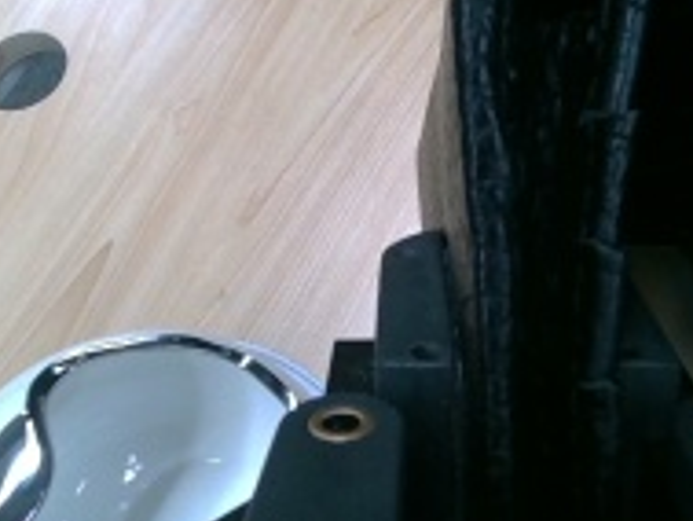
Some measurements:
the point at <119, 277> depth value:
15in.
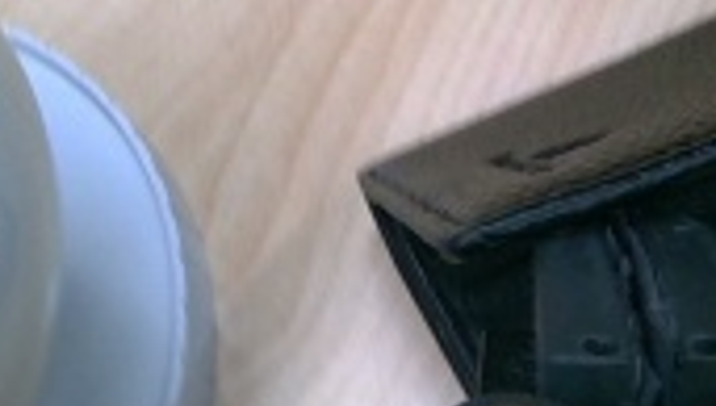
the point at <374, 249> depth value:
7in.
